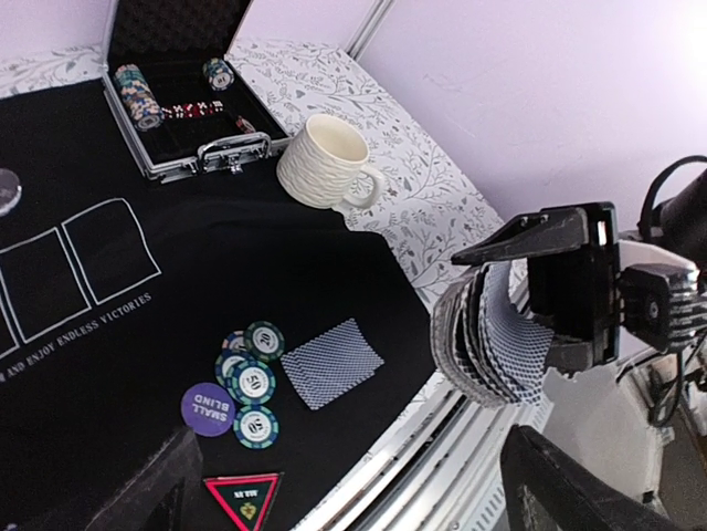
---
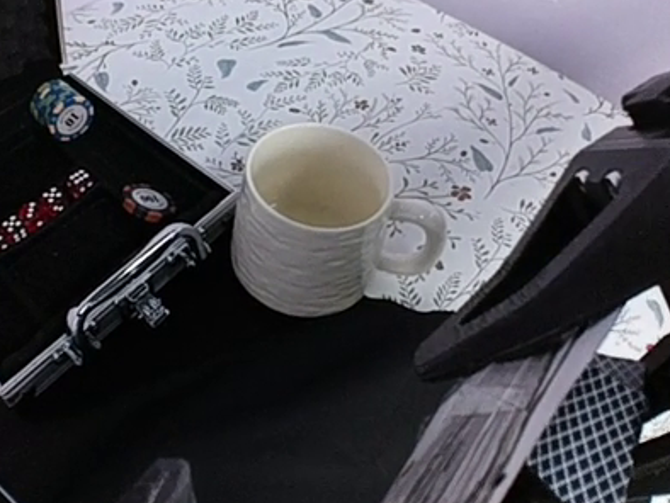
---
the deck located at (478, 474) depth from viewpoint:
85 mm
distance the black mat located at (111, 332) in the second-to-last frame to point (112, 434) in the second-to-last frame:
87 mm
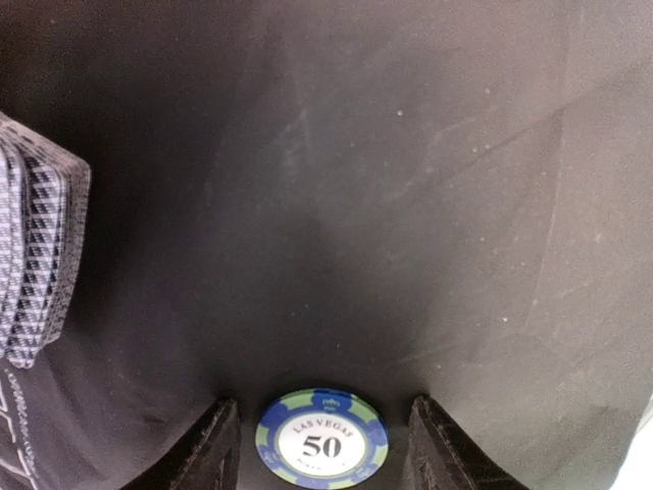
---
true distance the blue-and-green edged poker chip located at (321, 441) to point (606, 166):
103 mm
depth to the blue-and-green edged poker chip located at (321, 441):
84 mm
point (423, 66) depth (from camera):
60 mm
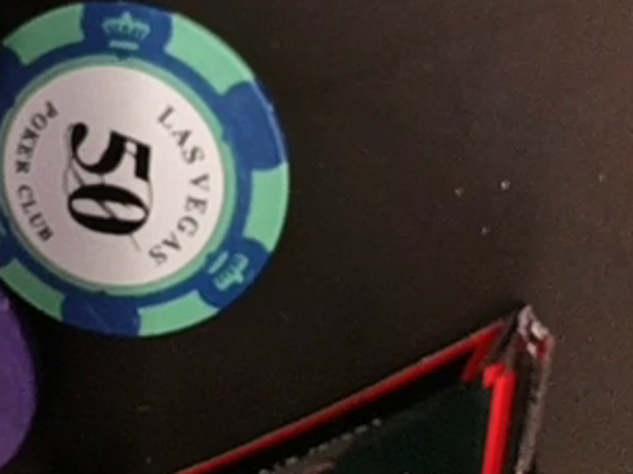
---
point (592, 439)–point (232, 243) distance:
60 mm
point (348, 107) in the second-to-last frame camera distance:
64 mm
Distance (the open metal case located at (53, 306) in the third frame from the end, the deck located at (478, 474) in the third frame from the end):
311 mm
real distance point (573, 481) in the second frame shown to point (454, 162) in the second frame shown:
407 mm
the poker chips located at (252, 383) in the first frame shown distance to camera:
309 mm
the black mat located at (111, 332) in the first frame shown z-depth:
273 mm
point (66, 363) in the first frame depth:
238 mm
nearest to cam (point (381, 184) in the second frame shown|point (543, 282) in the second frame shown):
point (543, 282) in the second frame shown
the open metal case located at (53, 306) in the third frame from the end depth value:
328 mm
